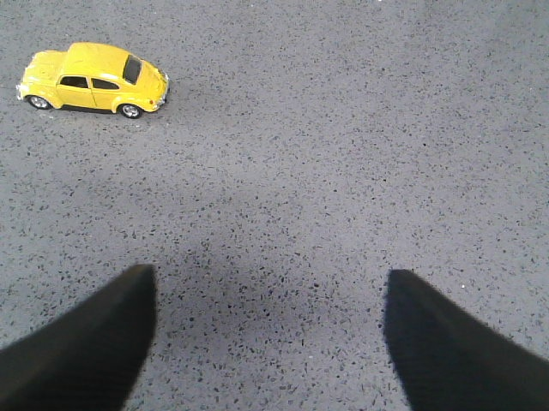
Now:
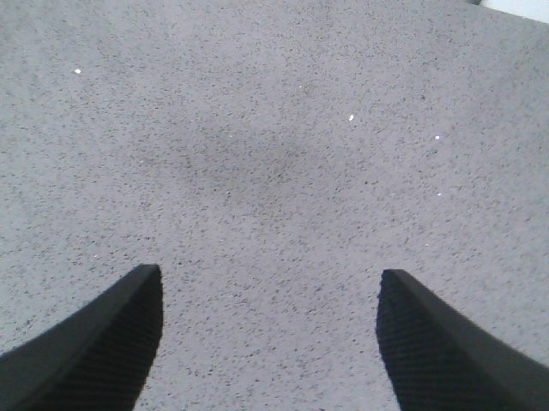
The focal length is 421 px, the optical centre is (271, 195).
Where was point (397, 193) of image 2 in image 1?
[349, 46]
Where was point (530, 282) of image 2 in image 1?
[511, 107]
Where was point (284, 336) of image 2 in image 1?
[243, 185]
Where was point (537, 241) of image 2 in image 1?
[507, 73]
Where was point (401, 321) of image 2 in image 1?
on the gripper
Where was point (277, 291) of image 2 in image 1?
[228, 144]
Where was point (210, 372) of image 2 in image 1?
[154, 231]
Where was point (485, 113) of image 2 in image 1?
out of view
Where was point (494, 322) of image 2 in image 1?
[482, 146]
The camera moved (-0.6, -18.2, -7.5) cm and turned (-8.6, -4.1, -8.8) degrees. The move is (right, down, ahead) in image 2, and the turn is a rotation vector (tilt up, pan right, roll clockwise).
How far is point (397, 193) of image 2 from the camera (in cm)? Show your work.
In image 1: (349, 46)
Lens distortion: small
Corrected for the turn = (349, 46) rotated by (8.6, 4.1, 8.8) degrees = (416, -15)
Disparity in y = -15 - 193 = -208 px
Pixels from centre = -15 - 195 = -210 px
Depth = (focal length × move down - pixels from centre × move ahead) / disparity = (421 × (-18.2) - (-210) × (-7.5)) / (-208) = (-7662.2 - 1575) / (-208) = -9237.2 / (-208) = 44.4 cm
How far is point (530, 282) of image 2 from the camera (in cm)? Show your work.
In image 1: (511, 107)
Lens distortion: small
Corrected for the turn = (511, 107) rotated by (8.6, 4.1, 8.8) degrees = (580, 77)
Disparity in y = 77 - 282 = -205 px
Pixels from centre = 77 - 195 = -118 px
Depth = (focal length × move down - pixels from centre × move ahead) / disparity = (421 × (-18.2) - (-118) × (-7.5)) / (-205) = (-7662.2 - 885) / (-205) = -8547.2 / (-205) = 41.7 cm
